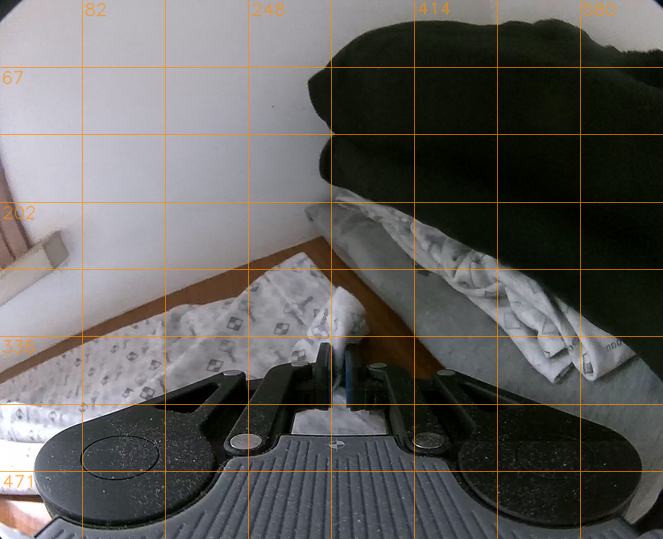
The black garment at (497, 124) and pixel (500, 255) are 5.7 cm apart.
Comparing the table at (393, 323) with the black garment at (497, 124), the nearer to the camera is the black garment.
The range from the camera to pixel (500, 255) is 12.4 cm.
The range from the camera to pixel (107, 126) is 18.4 cm.
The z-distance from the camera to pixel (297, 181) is 28.0 cm.
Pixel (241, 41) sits 19.9 cm from the camera.
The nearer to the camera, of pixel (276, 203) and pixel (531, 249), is pixel (531, 249).
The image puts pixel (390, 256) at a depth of 20.9 cm.
